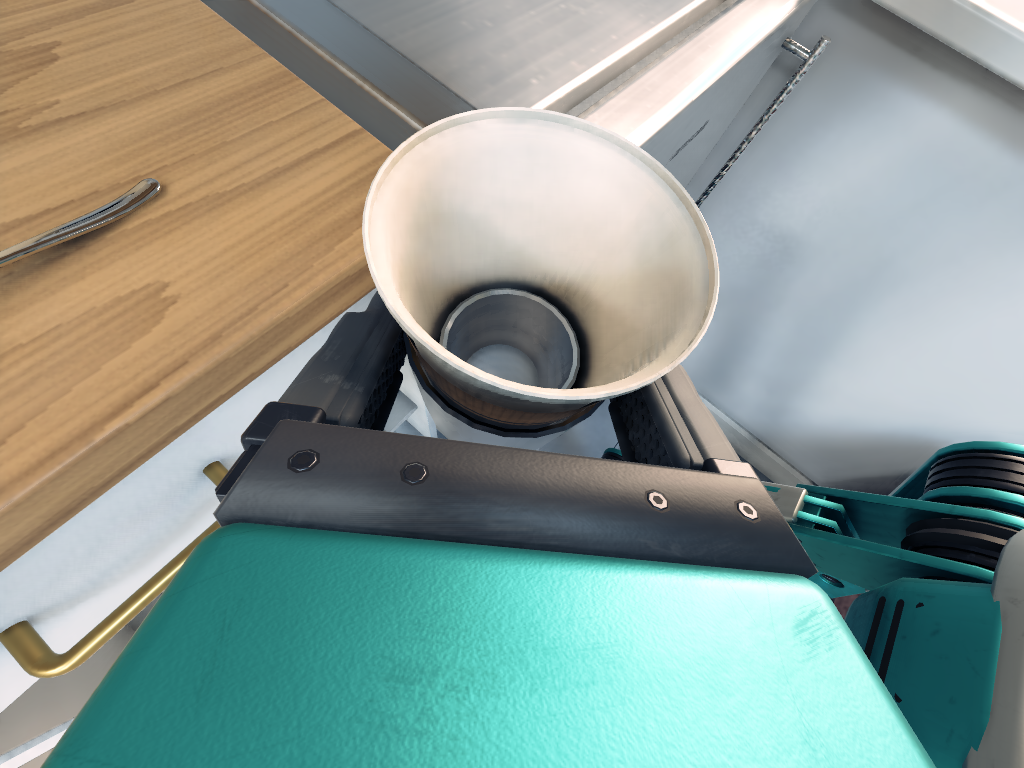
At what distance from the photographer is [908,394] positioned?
0.697 m

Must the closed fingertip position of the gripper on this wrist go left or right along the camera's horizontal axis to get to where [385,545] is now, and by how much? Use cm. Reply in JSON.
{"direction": "left", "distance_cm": 1.9}

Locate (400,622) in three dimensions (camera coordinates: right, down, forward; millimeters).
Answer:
(-13, 29, 44)

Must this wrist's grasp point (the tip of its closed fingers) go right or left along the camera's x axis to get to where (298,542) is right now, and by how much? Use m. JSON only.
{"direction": "left", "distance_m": 0.030}

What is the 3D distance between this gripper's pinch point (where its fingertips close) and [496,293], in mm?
21

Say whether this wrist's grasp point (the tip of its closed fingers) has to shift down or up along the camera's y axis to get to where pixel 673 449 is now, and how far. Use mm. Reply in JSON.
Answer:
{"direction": "down", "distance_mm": 40}

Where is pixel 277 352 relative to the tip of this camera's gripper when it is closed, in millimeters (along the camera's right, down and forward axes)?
(-114, 7, 24)

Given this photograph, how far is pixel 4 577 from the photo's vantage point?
0.164 m

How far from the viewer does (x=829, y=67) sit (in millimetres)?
478

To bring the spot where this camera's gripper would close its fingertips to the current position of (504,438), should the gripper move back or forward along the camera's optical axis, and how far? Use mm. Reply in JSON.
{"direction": "back", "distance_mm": 27}

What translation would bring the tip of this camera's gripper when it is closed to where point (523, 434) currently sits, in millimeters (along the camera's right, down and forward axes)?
(3, 40, -29)

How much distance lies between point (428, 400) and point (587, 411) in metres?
0.058

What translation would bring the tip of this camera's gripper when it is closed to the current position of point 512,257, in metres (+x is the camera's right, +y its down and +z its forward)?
(-0.001, -0.030, 0.000)

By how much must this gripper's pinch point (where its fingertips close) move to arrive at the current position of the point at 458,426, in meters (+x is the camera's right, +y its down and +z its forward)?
(-0.021, 0.038, -0.019)

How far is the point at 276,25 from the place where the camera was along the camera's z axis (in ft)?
0.774

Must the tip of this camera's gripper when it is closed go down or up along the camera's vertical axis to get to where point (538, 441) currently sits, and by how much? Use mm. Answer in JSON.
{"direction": "down", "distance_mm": 44}

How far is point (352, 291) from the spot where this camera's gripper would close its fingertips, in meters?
0.096

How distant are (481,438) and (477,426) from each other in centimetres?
1.4

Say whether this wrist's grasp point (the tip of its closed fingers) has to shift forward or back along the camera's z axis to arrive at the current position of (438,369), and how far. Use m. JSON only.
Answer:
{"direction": "back", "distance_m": 0.055}

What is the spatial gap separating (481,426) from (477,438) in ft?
0.055
